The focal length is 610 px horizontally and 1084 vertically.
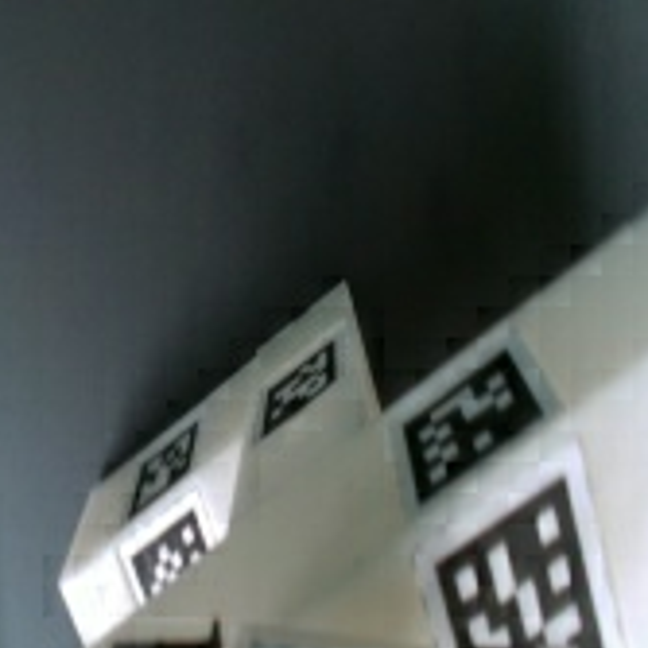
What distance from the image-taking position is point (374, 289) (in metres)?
0.189

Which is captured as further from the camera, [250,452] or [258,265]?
[258,265]

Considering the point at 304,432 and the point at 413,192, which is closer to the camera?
the point at 304,432

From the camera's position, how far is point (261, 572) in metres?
0.105

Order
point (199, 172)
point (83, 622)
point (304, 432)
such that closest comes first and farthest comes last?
point (304, 432) → point (83, 622) → point (199, 172)

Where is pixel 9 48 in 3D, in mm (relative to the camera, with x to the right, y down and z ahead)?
(-91, -45, 177)

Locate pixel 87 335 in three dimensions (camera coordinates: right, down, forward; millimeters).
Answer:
(-74, 2, 190)

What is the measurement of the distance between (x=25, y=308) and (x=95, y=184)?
0.033 meters

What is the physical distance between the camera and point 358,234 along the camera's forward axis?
18.7cm

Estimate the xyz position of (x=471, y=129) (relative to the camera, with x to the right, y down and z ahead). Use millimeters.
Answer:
(43, -32, 183)

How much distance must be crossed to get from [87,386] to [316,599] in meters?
0.124

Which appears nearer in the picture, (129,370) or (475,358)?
(475,358)

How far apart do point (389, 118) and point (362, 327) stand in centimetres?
3.6

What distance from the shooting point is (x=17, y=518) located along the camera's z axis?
199mm

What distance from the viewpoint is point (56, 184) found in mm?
183

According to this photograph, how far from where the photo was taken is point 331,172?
18.4cm

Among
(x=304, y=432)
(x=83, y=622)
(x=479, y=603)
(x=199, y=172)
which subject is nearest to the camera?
(x=479, y=603)

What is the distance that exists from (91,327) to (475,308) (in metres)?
0.120

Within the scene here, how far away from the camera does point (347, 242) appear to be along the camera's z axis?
187mm

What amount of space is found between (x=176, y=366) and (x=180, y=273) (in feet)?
0.056

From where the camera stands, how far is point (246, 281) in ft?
0.618

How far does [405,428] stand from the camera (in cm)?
10.8

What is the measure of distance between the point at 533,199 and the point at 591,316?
0.291 feet
